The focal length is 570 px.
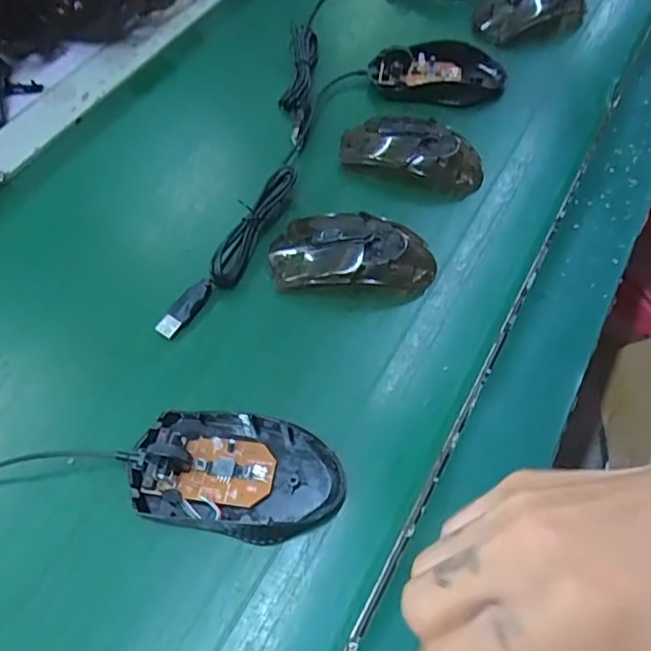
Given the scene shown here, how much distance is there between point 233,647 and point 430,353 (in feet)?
0.642

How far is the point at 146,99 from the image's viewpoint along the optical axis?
574 mm

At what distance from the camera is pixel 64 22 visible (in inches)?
22.02

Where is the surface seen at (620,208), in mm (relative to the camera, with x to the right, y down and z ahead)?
(211, -84, 411)

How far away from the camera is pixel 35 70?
1.764ft

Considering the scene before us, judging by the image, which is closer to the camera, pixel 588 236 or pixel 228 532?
pixel 228 532

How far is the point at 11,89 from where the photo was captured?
521 millimetres

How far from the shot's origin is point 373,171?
43.2cm

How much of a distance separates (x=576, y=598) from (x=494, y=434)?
0.170 metres

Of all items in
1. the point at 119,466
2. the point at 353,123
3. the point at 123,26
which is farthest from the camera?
the point at 123,26

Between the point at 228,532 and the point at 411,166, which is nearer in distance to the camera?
the point at 228,532

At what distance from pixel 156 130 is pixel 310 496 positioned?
445 mm

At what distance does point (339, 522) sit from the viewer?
309 millimetres

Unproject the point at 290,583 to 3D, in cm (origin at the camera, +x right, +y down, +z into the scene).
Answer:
(-1.8, 13.1, 29.0)

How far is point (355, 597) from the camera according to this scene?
11.41 inches

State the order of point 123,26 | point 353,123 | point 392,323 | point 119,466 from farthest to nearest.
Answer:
1. point 123,26
2. point 353,123
3. point 392,323
4. point 119,466

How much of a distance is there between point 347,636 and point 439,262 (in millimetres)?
235

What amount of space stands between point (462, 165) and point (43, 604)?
15.03 inches

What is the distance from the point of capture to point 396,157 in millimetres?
423

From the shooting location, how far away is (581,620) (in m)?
0.161

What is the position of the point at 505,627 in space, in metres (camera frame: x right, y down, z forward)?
(0.053, 0.088, 0.167)

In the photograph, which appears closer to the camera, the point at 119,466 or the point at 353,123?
the point at 119,466

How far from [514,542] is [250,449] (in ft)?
0.557
